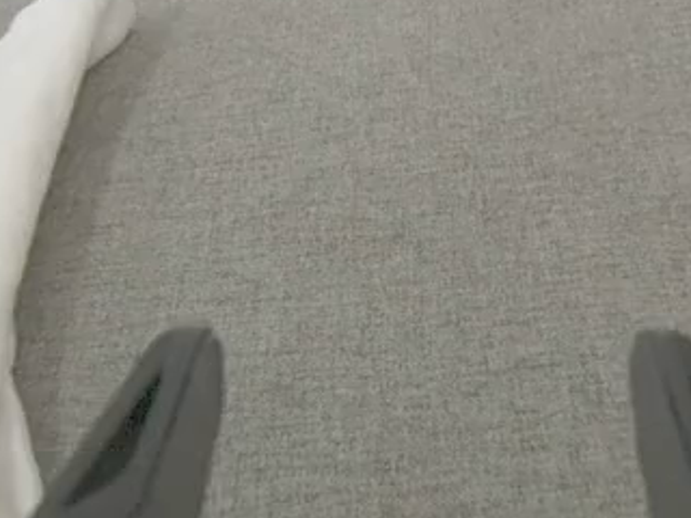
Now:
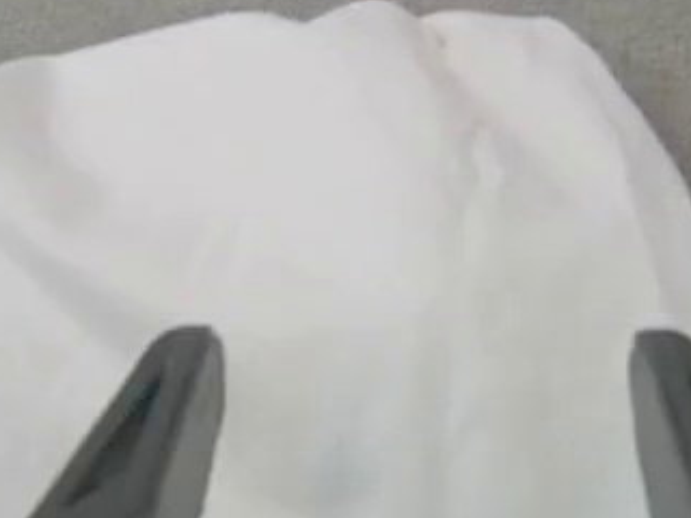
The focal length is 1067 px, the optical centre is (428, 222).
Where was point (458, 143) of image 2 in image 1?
out of view
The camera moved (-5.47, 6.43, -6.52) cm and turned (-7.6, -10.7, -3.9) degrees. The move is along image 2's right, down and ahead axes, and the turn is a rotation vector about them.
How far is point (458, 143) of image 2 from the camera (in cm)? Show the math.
Match in image 1: out of view, so can't triangulate
Estimated depth ≈ 22.6 cm
